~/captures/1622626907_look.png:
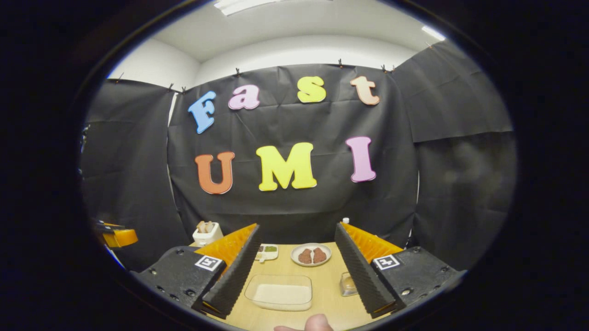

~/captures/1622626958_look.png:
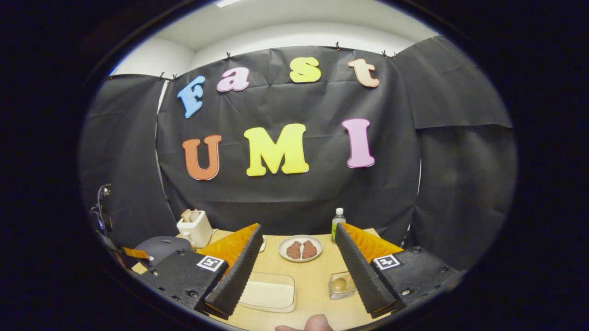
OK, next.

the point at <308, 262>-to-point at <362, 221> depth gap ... 31.3 centimeters
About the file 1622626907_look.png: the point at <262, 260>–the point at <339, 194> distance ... 61.6 centimeters
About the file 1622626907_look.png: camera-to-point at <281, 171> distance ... 89.9 centimeters
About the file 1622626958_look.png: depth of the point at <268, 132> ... 80.6 centimeters
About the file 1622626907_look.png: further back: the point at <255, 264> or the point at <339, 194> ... the point at <339, 194>
